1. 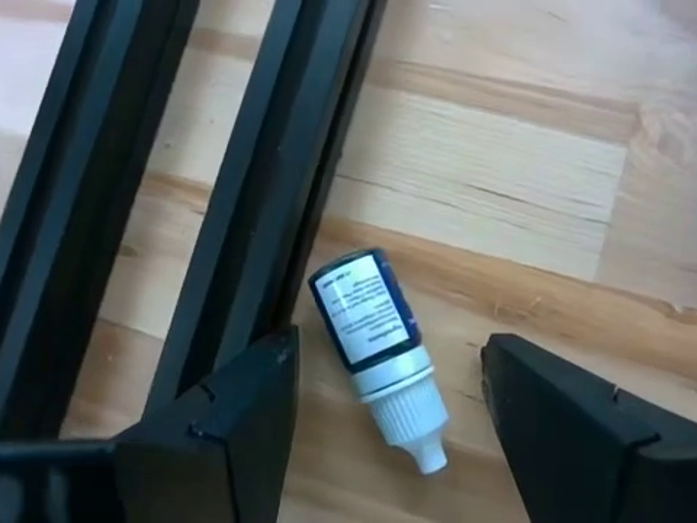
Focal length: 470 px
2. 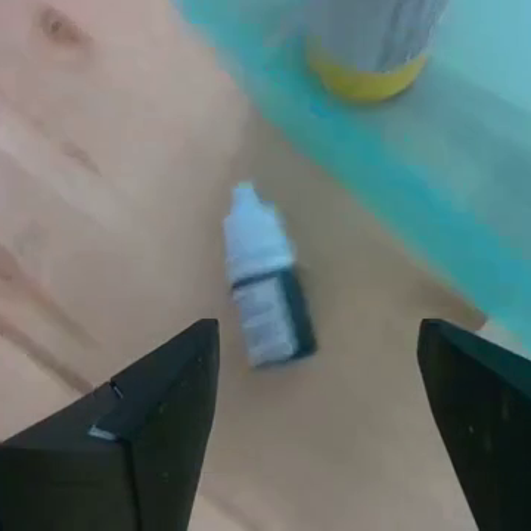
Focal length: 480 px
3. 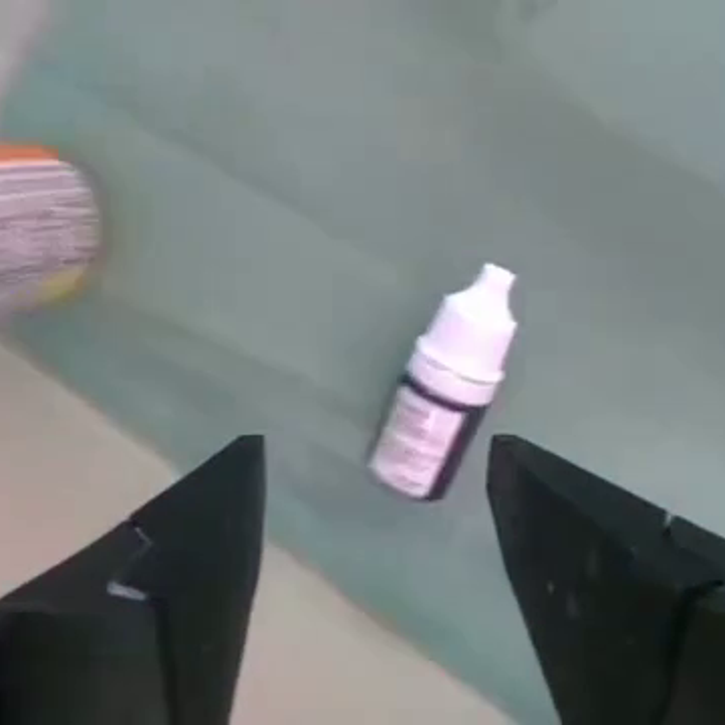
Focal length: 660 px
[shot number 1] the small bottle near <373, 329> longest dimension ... 0.051 m
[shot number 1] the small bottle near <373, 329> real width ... 0.017 m
